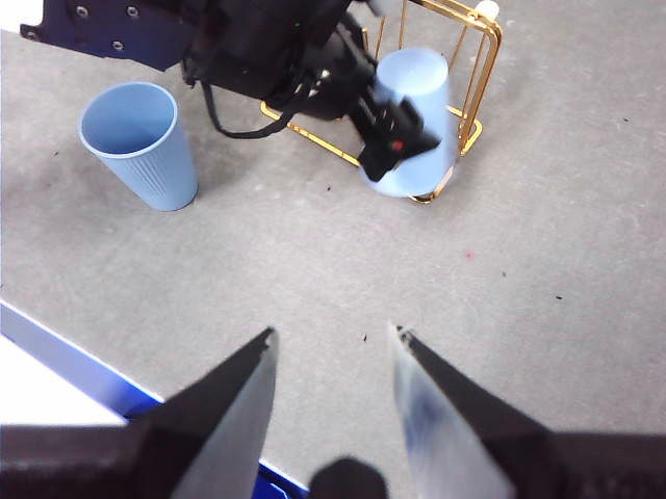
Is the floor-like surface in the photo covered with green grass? No, the surface is plain grey.
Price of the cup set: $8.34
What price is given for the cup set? The cup set is priced at $8.34.
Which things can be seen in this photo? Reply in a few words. Two blue cups, gold wire rack, robot grippers
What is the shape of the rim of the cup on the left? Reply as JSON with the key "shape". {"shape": "round"}
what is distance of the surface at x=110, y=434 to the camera 5.7 centimeters
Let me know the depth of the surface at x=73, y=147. 51.4 centimeters
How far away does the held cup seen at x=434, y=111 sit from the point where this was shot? 35.0 centimeters
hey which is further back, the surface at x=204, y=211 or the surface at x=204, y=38 the surface at x=204, y=211
